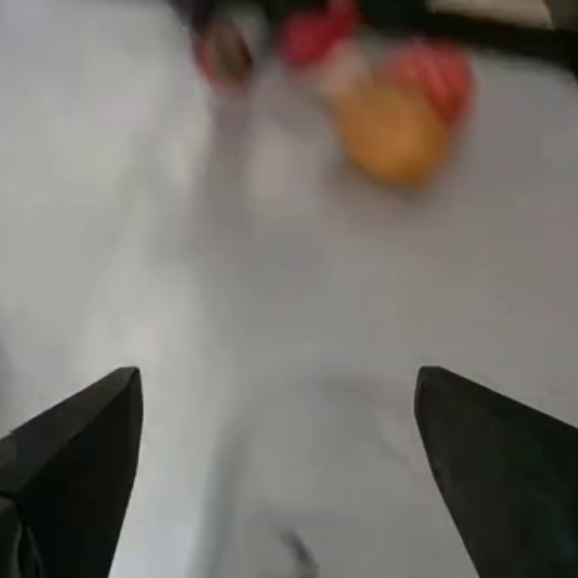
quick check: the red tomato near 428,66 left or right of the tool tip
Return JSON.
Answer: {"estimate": "right"}
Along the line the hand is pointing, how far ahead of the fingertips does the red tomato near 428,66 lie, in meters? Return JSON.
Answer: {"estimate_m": 0.368}
